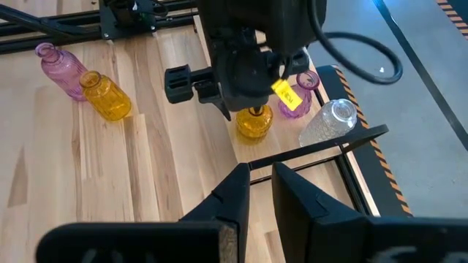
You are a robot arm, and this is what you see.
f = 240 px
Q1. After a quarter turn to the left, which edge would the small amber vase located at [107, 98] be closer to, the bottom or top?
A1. Bottom.

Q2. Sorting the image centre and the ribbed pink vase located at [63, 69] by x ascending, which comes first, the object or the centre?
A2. The object.

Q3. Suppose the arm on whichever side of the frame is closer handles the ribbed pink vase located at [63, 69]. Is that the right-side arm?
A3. No.

